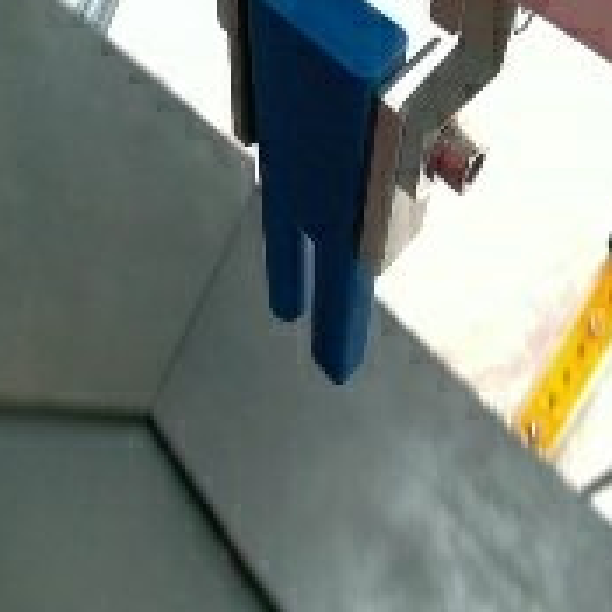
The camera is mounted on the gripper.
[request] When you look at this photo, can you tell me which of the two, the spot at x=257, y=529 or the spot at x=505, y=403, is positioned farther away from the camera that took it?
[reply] spot at x=505, y=403
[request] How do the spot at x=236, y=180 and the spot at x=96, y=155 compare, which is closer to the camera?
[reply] spot at x=96, y=155
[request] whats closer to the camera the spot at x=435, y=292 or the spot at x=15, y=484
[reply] spot at x=15, y=484
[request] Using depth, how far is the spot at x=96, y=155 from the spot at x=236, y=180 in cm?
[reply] 17.2
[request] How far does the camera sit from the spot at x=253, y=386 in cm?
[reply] 41.6
